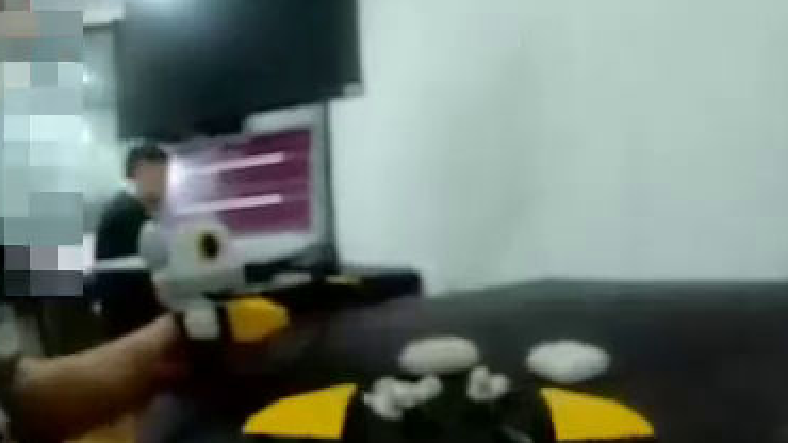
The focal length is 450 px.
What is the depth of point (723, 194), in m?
0.578
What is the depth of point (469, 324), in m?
0.541
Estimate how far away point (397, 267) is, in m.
1.599
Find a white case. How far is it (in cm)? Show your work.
Position in the image: (441, 352)
Endpoints: (398, 357), (477, 352)
Span in pixels = √((477 - 398)² + (357 - 352)²) = 79 px
Actual span ≈ 6.5 cm
Distance = focal length · actual span / span in pixels = 450 · 6.5 / 79 = 37.0 cm
